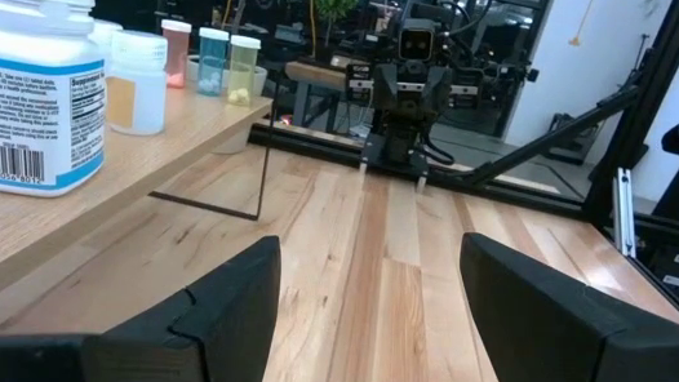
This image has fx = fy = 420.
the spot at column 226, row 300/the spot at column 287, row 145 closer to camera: the spot at column 226, row 300
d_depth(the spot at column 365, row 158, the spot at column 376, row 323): 36.8cm
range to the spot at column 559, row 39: 336.4cm
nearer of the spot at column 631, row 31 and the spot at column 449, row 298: the spot at column 449, row 298
